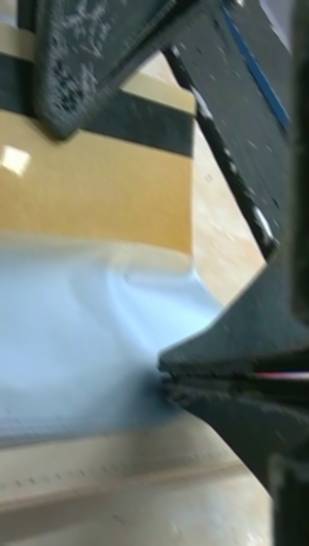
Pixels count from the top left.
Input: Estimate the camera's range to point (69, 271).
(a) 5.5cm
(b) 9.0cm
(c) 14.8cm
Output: c
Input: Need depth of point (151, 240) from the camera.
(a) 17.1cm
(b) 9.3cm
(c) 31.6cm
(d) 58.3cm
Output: a
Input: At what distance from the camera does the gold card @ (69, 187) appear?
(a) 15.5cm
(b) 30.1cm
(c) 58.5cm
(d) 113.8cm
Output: a
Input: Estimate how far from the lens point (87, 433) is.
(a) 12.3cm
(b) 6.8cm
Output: a
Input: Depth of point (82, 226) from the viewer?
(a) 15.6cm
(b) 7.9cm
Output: a
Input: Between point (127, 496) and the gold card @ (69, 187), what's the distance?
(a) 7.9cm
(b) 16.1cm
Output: a
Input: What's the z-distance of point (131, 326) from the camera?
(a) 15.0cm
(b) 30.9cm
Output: a
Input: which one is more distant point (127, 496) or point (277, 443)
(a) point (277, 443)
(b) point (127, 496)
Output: b
